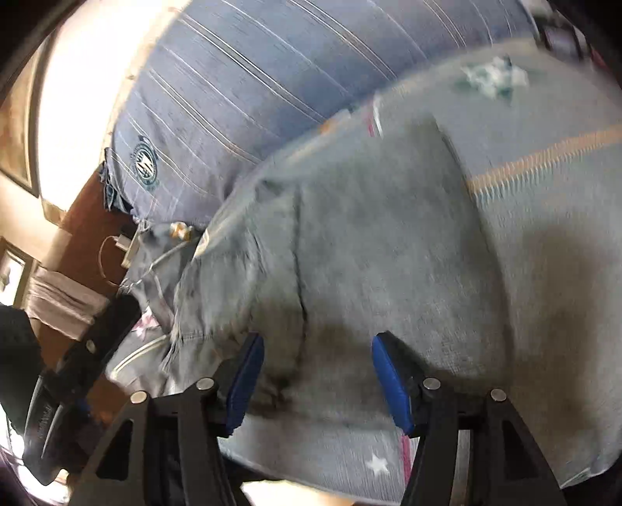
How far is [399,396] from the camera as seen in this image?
0.077 meters

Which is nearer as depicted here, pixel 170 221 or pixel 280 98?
pixel 280 98

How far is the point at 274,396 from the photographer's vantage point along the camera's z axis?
14.7cm

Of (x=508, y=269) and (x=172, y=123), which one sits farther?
(x=172, y=123)

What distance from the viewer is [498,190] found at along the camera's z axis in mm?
104

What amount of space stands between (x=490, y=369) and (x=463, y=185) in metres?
0.108

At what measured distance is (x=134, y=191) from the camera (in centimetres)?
55.5

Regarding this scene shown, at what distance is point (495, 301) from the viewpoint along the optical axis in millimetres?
90

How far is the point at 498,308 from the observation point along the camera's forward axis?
3.47 inches

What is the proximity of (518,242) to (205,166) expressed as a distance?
564 mm

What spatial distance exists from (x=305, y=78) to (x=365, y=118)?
0.579ft

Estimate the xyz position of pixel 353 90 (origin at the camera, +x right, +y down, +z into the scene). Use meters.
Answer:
(0.066, -0.299, 0.315)

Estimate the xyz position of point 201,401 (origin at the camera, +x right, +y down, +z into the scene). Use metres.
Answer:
(-0.039, 0.045, 0.067)

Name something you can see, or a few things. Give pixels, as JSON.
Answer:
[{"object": "grey patterned bedsheet", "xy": [544, 155]}, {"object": "pants", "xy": [369, 253]}]

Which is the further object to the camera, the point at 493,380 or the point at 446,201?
the point at 446,201

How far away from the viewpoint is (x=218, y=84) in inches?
13.11

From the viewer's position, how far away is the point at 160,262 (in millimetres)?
480

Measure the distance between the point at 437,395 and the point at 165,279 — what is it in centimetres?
55.7
